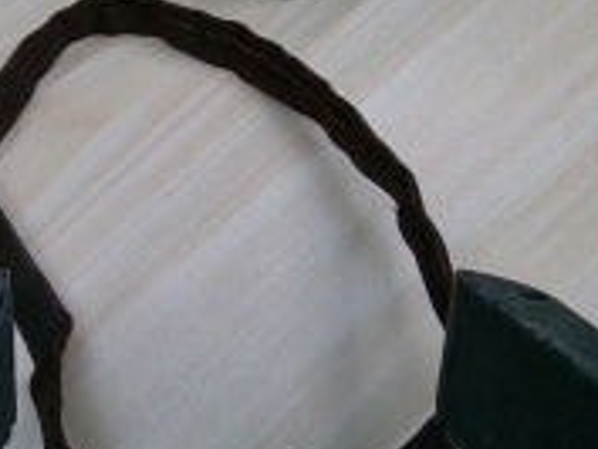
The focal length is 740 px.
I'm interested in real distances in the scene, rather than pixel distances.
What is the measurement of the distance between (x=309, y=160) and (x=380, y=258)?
0.033 meters

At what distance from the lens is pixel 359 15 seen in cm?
22.0

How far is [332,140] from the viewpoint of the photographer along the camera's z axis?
194 mm

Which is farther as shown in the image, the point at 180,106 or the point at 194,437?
the point at 180,106

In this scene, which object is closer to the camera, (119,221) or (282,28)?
(119,221)

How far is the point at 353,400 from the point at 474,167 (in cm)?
6.8

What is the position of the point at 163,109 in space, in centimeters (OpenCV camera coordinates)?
(-3.7, -3.1, 20.1)

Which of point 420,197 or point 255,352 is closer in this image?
point 255,352

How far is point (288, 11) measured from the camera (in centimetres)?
22.1

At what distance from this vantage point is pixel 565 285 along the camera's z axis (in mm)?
171

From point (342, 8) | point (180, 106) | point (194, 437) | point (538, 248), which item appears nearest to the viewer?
point (194, 437)

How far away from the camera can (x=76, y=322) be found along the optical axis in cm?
16.4

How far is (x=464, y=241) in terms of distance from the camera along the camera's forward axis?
0.583ft

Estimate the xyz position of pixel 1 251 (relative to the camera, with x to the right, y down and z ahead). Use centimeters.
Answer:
(-7.3, 0.6, 17.2)

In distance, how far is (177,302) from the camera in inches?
6.61

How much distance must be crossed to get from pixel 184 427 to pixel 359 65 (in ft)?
0.362

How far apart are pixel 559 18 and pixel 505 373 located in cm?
15.3

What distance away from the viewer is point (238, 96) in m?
0.203

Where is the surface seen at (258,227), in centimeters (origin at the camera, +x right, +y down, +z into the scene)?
(-1.0, 0.1, 17.9)

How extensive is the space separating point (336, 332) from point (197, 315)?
1.23 inches

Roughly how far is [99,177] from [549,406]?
135 mm

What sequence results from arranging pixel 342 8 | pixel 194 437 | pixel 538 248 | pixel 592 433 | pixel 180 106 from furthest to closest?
pixel 342 8, pixel 180 106, pixel 538 248, pixel 194 437, pixel 592 433

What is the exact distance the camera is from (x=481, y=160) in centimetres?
19.0
